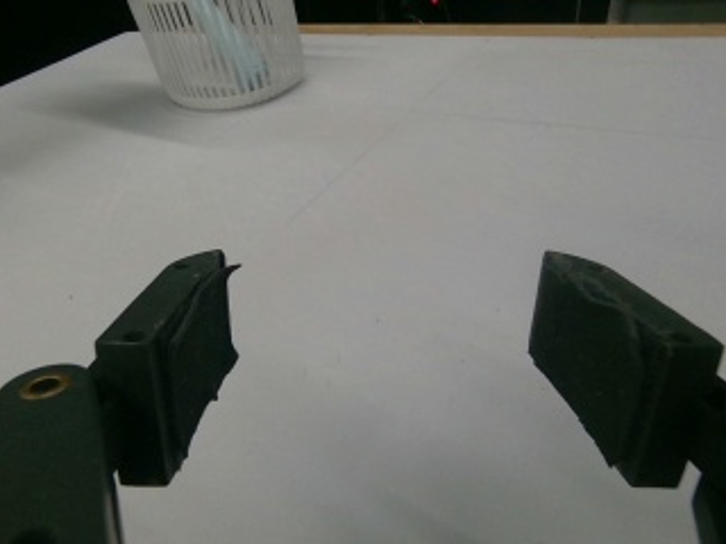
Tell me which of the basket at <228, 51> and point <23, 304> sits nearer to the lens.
Point <23, 304>.
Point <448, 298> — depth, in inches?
7.8 in.
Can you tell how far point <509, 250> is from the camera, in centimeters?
21.4 cm.
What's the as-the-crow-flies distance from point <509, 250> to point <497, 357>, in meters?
0.058 m.
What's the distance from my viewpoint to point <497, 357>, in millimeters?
173 mm.
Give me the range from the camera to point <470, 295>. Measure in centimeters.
19.6 cm.
